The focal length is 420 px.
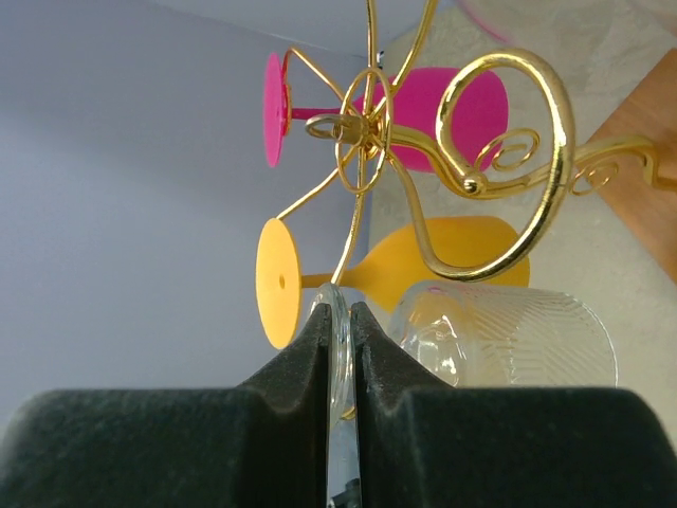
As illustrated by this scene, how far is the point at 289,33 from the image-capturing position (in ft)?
2.52

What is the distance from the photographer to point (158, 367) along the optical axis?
29.74 inches

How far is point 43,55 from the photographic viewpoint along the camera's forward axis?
0.63 metres

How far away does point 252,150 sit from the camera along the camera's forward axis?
781 mm

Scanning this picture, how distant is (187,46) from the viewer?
0.71 meters

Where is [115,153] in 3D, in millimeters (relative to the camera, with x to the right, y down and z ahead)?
(-386, -177, 690)

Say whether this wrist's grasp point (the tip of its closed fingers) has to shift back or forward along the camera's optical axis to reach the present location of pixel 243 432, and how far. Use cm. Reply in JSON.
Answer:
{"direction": "back", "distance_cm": 11.7}

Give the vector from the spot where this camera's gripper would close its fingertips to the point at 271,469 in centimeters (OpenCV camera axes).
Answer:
(-0.6, 0.4, -11.0)

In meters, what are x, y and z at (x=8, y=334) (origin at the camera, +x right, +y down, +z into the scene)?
(-0.542, 0.121, 0.659)

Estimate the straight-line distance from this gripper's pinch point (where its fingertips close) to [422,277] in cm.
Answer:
11.4

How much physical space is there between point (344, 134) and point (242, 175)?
634 mm

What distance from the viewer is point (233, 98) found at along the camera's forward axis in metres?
0.76

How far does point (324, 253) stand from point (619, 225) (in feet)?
1.85

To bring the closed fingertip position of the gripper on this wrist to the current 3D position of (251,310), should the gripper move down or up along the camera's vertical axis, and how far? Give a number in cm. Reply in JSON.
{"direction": "down", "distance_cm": 8.4}

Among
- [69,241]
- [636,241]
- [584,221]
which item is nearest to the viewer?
[636,241]

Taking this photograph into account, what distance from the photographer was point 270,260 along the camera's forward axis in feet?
0.80

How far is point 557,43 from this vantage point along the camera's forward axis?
454mm

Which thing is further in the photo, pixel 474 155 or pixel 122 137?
pixel 122 137

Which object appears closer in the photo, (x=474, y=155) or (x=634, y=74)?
(x=474, y=155)

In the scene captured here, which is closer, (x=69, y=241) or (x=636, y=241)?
(x=636, y=241)

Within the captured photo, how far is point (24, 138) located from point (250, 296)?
0.44m

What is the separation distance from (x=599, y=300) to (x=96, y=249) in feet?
2.41

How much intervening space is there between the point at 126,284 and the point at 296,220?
330mm

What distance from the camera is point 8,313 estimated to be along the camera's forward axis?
2.151 ft

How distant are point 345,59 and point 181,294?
1.851 feet

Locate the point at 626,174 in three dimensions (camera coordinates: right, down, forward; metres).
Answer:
(0.253, -0.077, 0.368)

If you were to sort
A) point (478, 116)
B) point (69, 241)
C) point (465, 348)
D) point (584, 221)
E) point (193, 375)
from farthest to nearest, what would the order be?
point (193, 375) → point (69, 241) → point (584, 221) → point (478, 116) → point (465, 348)
